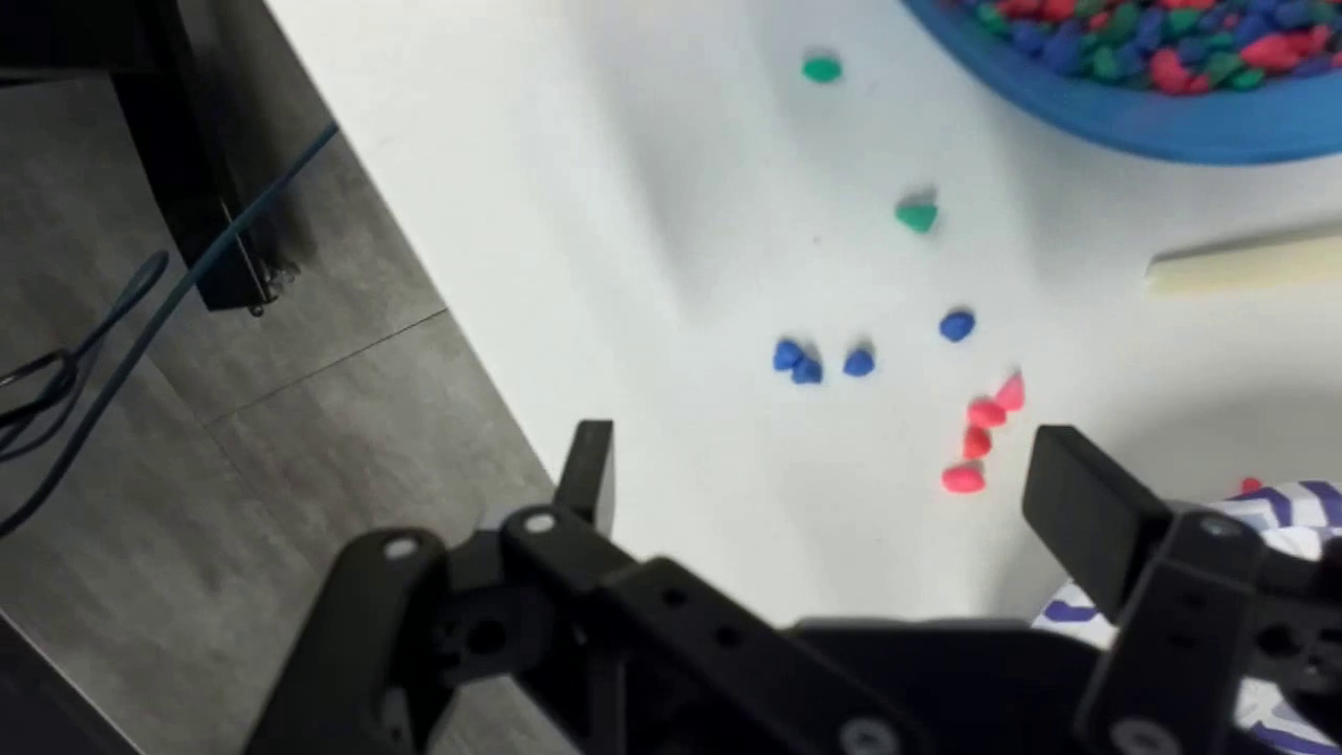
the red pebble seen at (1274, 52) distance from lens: 14.2 centimetres
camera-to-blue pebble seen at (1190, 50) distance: 14.2 centimetres
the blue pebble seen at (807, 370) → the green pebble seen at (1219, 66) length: 10.9 centimetres
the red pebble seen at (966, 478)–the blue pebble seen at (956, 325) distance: 4.9 centimetres
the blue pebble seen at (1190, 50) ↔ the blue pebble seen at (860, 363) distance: 9.9 centimetres
